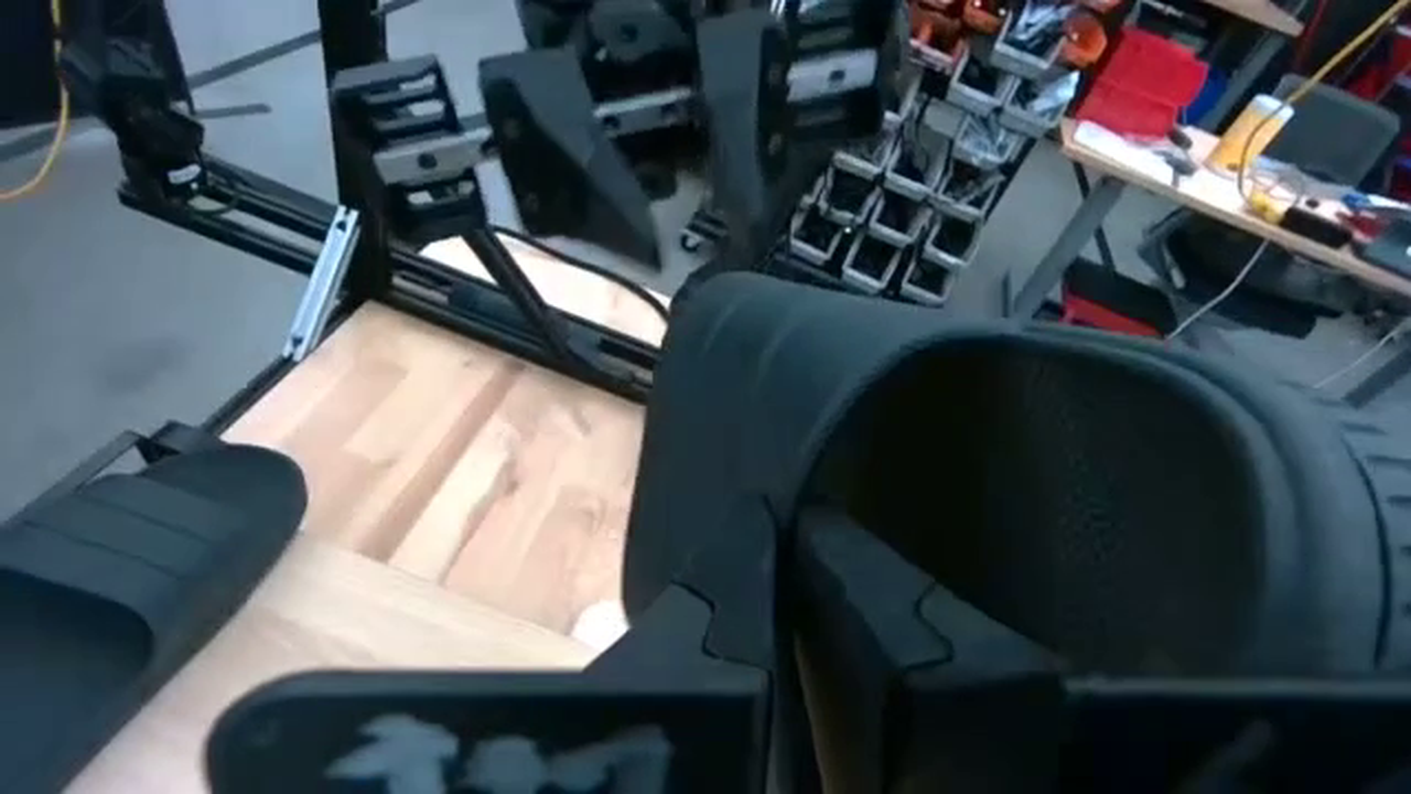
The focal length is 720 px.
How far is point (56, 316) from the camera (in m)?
1.54
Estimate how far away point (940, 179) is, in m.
2.10
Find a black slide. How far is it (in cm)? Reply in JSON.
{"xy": [139, 554], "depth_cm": 31.9}
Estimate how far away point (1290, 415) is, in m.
0.09
